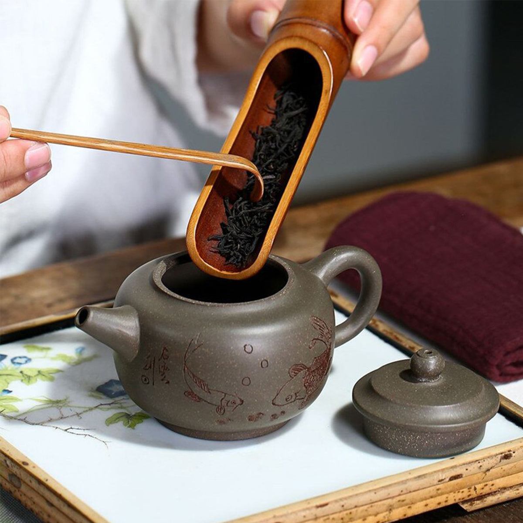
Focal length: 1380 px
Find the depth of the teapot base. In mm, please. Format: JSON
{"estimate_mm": 619}
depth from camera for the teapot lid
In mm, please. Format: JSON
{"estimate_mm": 605}
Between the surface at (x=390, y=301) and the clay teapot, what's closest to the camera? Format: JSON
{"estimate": "clay teapot"}
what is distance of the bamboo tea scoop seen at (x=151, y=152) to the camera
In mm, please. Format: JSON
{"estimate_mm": 616}
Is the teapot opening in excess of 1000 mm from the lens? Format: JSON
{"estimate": false}
